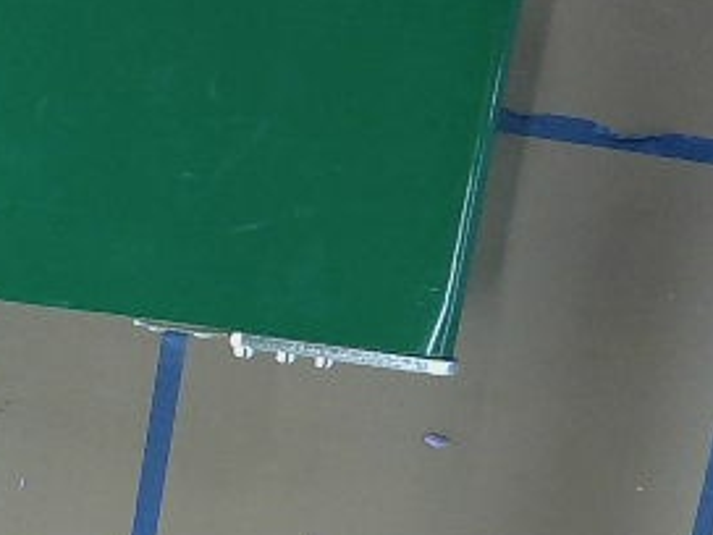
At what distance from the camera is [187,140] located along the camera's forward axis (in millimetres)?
393

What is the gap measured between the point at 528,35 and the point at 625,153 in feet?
0.21

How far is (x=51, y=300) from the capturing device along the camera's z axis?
0.39m

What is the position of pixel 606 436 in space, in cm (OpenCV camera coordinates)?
(10.4, 7.1, 52.6)

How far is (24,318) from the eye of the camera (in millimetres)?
457

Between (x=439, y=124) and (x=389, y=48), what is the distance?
3.0 centimetres

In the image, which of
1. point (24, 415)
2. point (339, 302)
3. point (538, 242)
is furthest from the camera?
point (538, 242)

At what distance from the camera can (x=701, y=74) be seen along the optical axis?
1.685ft

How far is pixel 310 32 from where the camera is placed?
398 millimetres

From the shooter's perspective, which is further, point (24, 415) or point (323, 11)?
point (24, 415)

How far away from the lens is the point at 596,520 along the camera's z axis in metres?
0.53

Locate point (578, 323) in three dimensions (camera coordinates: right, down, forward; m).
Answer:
(0.090, 0.024, 0.515)

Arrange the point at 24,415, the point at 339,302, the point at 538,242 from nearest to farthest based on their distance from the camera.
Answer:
the point at 339,302 < the point at 24,415 < the point at 538,242

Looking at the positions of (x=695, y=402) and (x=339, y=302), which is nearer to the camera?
(x=339, y=302)

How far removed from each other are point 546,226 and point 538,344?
49 millimetres

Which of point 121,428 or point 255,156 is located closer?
point 255,156

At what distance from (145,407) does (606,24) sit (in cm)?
23.7

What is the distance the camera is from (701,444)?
537mm

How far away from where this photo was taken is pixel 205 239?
1.308 feet

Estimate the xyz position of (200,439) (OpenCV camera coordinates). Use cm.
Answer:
(-6.2, 6.9, 48.2)

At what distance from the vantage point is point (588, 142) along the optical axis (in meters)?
0.51

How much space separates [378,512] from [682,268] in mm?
160

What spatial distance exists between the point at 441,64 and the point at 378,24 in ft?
0.08
